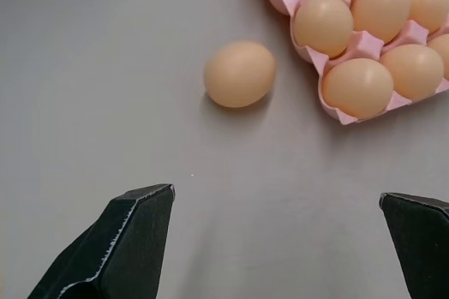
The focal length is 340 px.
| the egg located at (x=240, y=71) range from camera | 19.4cm |
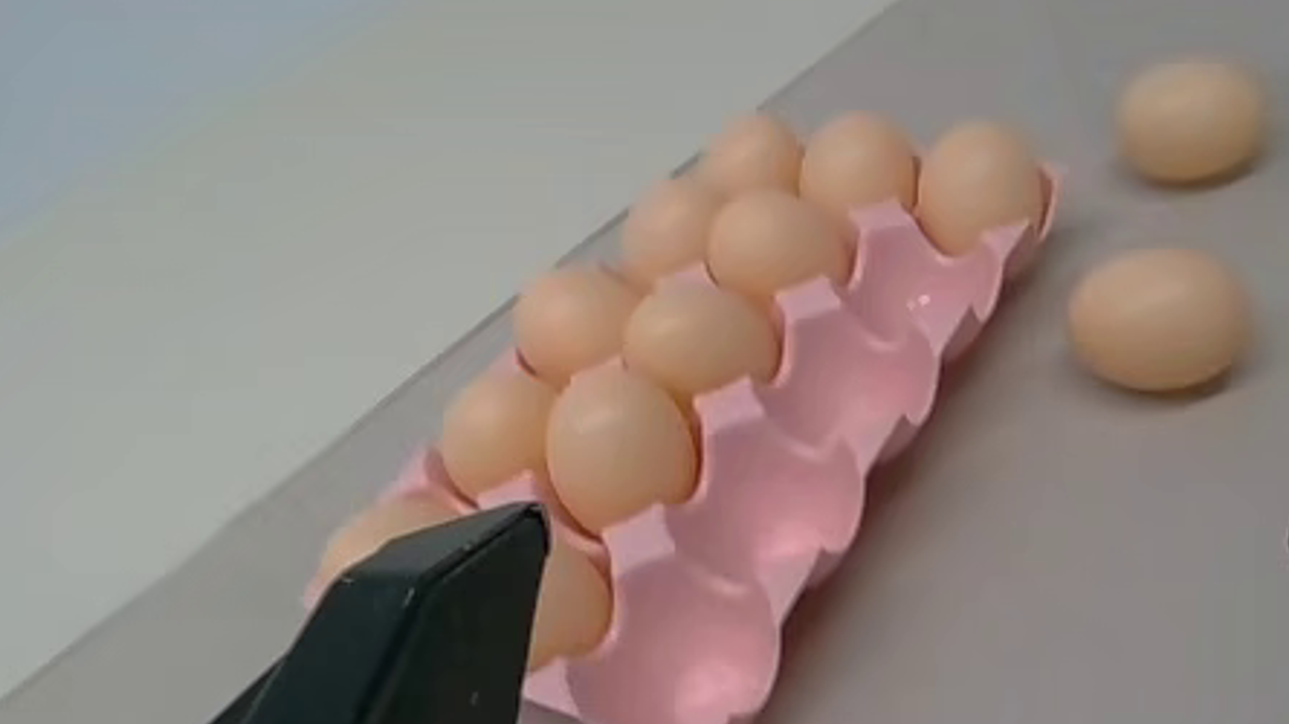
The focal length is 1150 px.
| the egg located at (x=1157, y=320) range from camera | 28.7cm |
